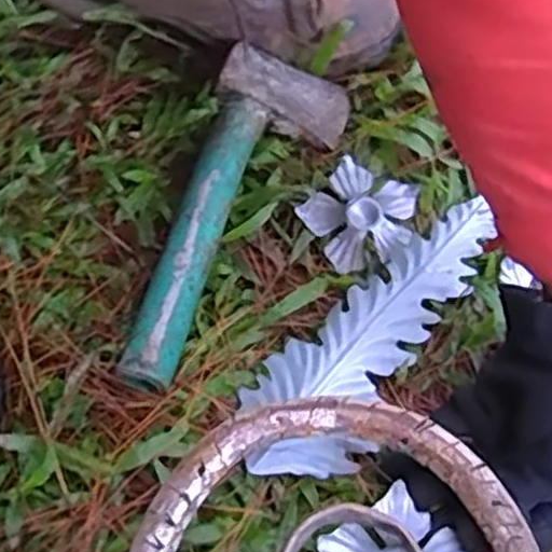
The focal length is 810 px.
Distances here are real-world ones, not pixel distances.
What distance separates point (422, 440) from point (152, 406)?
6.48 inches

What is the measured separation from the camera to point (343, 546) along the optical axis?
0.395 metres

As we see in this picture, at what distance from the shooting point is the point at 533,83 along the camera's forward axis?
30.8 cm

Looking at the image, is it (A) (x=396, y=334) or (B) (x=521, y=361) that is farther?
(A) (x=396, y=334)

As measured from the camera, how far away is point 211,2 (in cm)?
55.4

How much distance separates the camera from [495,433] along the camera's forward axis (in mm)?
420

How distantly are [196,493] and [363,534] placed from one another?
8.8cm

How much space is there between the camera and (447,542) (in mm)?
397

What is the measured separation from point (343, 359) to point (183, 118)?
213 millimetres

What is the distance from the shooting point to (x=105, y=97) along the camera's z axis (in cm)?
58.5

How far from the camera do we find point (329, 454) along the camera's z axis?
0.452m

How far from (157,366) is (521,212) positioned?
8.68 inches

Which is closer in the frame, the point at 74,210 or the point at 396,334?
the point at 396,334

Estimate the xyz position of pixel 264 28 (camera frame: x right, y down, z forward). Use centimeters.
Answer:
(-0.8, -17.0, 56.8)

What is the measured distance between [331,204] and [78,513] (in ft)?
0.827

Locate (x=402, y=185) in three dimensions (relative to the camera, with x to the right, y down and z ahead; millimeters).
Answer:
(85, -60, 548)

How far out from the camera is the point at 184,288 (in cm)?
48.5

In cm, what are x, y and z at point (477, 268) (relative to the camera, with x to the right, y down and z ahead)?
(12.7, -0.4, 51.5)

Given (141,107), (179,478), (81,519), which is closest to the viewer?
(179,478)

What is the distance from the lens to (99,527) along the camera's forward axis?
429 mm

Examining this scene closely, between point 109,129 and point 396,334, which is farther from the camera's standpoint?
point 109,129

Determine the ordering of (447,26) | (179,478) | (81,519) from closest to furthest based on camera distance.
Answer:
(447,26) < (179,478) < (81,519)

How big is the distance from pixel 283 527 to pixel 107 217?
0.772 feet
